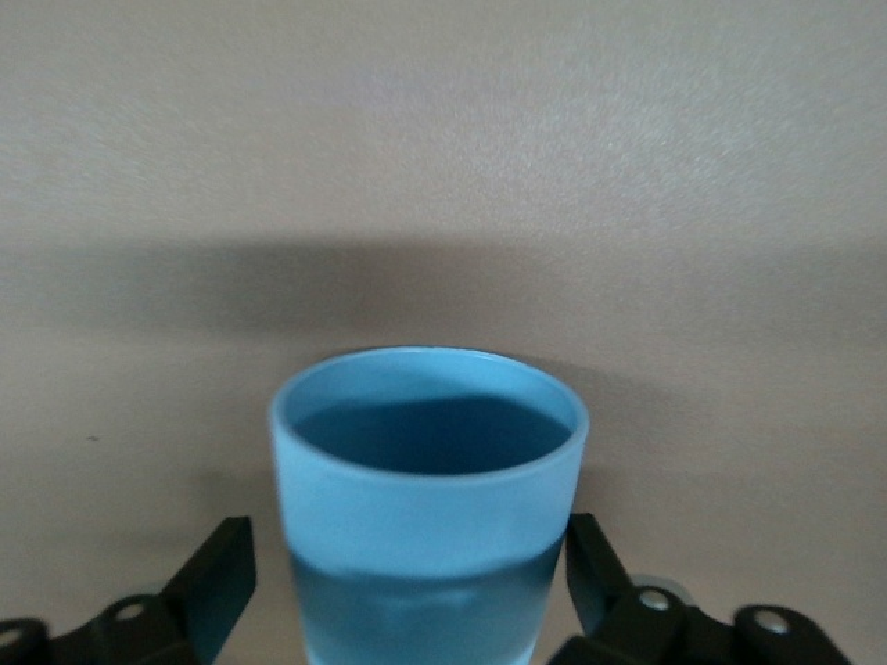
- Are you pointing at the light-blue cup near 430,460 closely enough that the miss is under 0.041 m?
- yes
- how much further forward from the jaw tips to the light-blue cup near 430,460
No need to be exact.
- 2 cm
